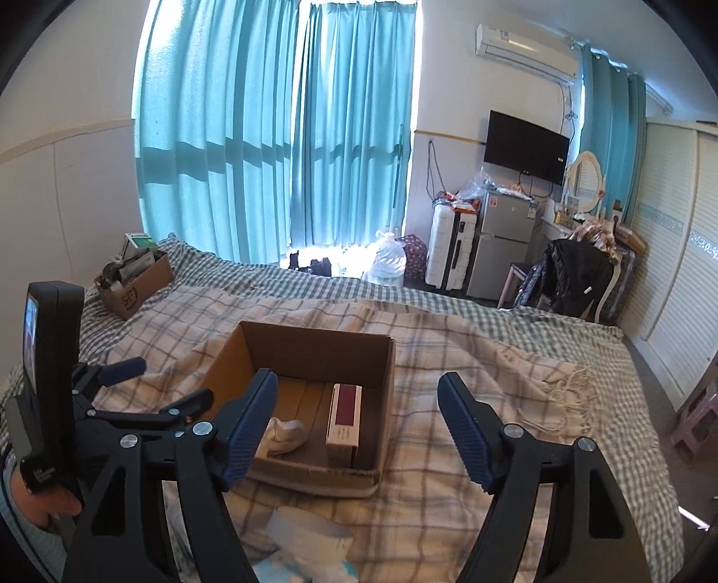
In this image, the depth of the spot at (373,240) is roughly 8.0 feet.
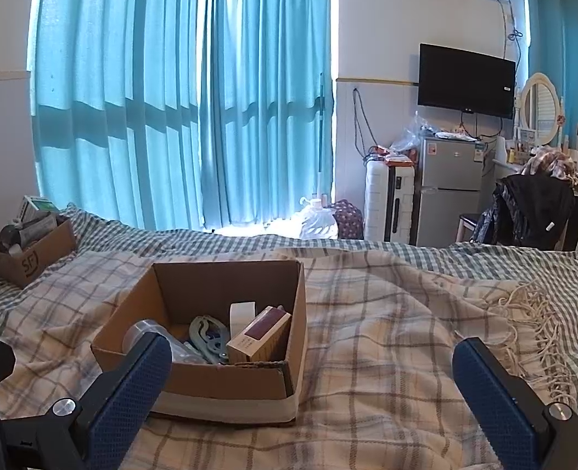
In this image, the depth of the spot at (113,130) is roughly 4.3 feet.
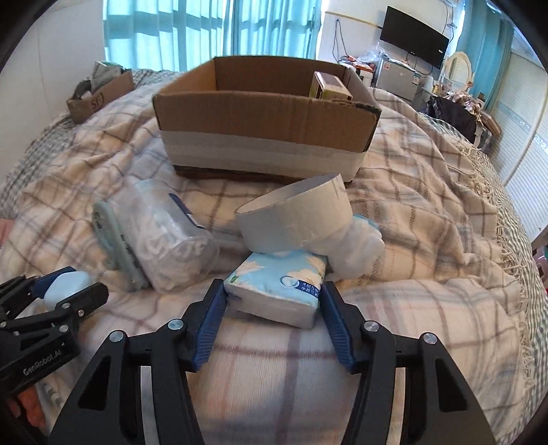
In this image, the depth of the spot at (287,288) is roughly 0.3 feet.
